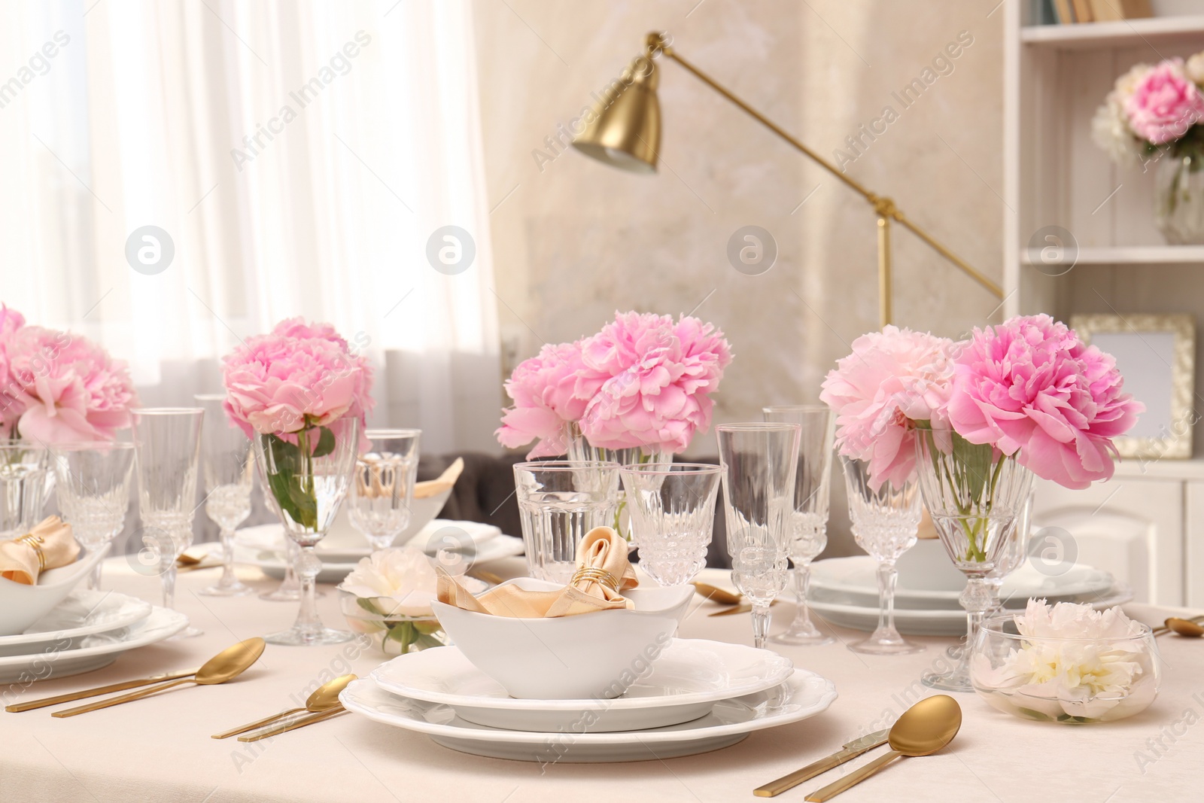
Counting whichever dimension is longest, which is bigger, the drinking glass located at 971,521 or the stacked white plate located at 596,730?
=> The stacked white plate.
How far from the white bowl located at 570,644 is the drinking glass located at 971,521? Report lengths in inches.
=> 12.2 in.
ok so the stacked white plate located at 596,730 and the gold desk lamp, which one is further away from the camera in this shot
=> The gold desk lamp.
